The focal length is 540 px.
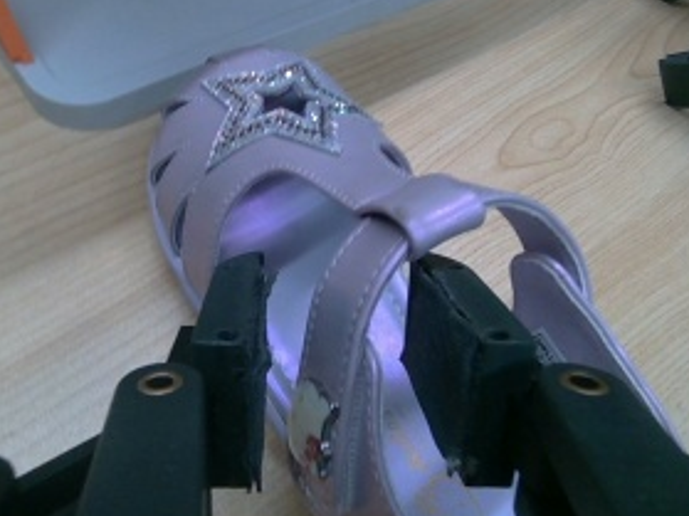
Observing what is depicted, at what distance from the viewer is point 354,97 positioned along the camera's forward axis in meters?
0.215

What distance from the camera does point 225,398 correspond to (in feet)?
0.232

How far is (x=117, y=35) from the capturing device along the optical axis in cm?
19.3

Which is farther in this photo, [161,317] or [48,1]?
[48,1]

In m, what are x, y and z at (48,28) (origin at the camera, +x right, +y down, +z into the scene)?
(-0.110, -0.086, 0.188)

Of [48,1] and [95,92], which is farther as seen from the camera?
[48,1]

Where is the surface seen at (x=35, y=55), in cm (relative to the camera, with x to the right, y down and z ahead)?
(-10.9, -7.2, 17.8)

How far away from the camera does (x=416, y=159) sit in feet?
0.670

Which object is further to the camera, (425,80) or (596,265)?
(425,80)

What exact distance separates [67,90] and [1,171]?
0.116 feet

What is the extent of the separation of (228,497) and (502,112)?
7.07 inches

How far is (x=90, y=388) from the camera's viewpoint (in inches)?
5.37

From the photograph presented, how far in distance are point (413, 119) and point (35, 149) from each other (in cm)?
13.9

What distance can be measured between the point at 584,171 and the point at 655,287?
5.1 cm

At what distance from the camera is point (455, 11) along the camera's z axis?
0.260 m

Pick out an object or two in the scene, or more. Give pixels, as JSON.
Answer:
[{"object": "ankle strap", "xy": [364, 304]}]

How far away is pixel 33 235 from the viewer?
15.5 cm

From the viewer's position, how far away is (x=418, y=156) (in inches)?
8.07
